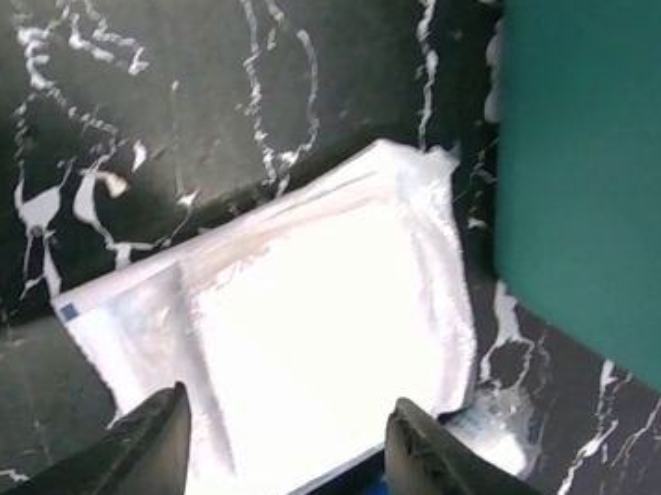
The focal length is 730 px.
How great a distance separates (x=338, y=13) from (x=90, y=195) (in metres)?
0.07

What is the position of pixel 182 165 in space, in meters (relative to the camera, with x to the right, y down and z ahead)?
(-0.034, -0.019, 0.169)

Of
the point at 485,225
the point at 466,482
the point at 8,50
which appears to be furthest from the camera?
the point at 485,225

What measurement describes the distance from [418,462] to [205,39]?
103mm

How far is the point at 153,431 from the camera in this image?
11.3 centimetres

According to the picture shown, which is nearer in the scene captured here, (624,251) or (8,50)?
(8,50)

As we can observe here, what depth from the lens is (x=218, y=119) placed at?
0.17m

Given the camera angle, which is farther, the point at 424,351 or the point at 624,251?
the point at 424,351

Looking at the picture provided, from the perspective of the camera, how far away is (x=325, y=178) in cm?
18.8

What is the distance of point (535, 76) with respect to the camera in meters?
0.19

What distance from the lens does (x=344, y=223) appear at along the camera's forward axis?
0.604 ft

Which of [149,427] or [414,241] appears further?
[414,241]

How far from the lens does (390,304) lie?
7.90 inches

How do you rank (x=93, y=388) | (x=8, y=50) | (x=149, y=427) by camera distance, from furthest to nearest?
(x=93, y=388)
(x=8, y=50)
(x=149, y=427)

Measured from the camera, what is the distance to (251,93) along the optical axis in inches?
6.78

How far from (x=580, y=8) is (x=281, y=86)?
7.1cm

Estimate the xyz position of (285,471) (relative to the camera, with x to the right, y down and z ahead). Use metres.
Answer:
(-0.013, 0.064, 0.203)

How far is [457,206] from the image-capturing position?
0.716 ft

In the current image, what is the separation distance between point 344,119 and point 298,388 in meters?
0.07

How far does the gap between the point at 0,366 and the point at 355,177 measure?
0.10 m

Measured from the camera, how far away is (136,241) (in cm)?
17.0

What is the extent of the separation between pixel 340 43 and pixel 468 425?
0.12 metres

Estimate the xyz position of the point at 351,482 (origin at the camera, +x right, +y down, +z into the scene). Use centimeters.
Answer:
(0.7, 7.9, 23.8)
